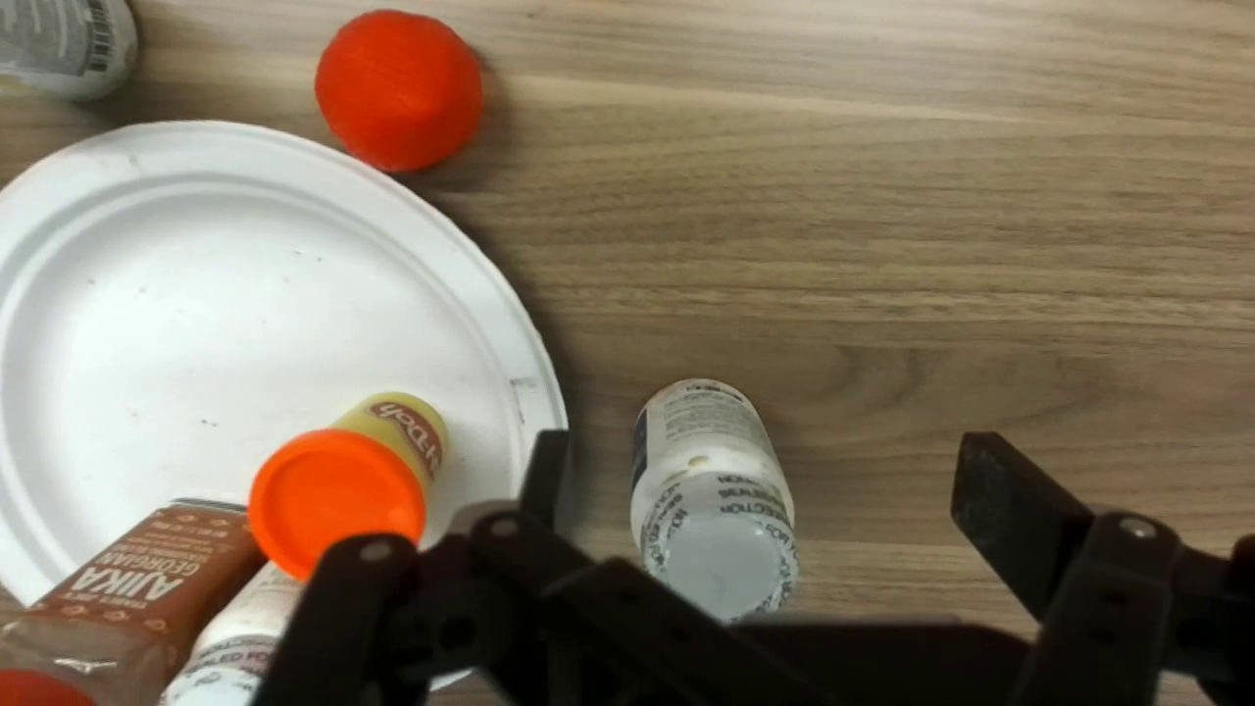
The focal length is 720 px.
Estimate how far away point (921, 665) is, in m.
0.088
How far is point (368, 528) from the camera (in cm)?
21.0
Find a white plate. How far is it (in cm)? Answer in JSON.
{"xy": [246, 294], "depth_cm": 24.8}
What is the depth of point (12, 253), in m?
0.228
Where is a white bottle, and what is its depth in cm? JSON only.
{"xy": [709, 435], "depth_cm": 20.3}
